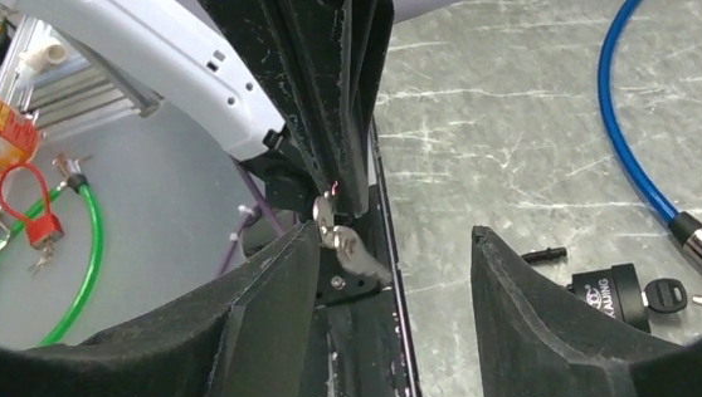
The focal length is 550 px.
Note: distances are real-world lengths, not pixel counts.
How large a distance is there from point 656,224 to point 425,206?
0.667 ft

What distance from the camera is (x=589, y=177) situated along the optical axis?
0.47 m

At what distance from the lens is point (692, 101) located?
469 millimetres

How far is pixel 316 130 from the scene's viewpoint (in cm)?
17.1

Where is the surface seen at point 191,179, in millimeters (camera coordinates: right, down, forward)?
(-182, -24, 655)

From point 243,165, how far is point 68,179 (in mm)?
373

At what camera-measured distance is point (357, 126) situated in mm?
189

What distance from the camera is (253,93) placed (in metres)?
0.41

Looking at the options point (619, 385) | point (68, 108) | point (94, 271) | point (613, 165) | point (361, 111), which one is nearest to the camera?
point (619, 385)

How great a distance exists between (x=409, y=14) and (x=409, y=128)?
211 millimetres

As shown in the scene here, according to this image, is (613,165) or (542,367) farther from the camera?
(613,165)

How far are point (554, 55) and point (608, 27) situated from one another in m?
0.07

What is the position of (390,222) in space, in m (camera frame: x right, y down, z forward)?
(0.039, 0.023, 0.529)

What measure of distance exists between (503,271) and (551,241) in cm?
37.9

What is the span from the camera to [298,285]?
12.5cm

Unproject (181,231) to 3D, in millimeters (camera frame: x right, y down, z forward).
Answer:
(-181, 35, 617)

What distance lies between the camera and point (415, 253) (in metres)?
0.50

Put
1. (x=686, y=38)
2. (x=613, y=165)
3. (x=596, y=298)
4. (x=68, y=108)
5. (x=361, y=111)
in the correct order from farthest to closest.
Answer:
(x=68, y=108) > (x=686, y=38) > (x=613, y=165) > (x=596, y=298) > (x=361, y=111)

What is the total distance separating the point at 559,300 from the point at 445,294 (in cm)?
38.6

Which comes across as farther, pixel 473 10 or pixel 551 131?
pixel 473 10

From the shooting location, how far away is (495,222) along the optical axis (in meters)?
0.48

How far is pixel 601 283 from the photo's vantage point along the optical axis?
397 mm
